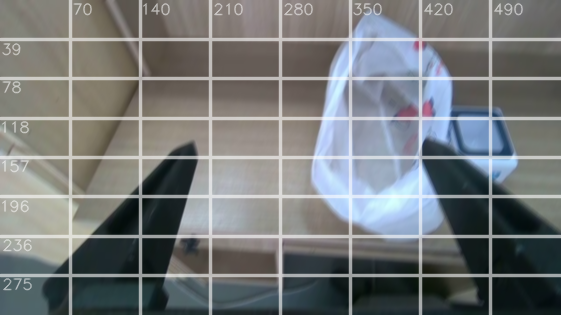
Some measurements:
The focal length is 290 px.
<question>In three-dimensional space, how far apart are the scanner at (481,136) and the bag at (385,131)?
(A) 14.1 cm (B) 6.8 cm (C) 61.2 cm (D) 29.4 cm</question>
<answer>A</answer>
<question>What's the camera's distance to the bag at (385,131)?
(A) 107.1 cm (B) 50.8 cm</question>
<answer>B</answer>
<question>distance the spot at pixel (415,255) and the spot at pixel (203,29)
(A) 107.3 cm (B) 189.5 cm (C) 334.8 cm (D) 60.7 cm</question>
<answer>D</answer>
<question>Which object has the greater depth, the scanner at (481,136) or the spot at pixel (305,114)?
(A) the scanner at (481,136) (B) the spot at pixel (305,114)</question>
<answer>B</answer>
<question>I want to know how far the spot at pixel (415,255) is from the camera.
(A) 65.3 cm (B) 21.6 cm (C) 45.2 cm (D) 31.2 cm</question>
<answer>C</answer>
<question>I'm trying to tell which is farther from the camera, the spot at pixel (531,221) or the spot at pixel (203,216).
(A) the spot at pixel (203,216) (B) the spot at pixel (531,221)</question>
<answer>A</answer>
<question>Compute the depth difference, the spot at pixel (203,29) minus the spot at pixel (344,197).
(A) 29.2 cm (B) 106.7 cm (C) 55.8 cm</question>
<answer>A</answer>
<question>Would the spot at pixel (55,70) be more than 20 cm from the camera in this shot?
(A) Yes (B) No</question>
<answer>A</answer>
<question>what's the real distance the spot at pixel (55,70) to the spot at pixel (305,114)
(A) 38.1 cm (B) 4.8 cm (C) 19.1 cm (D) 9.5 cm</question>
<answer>A</answer>
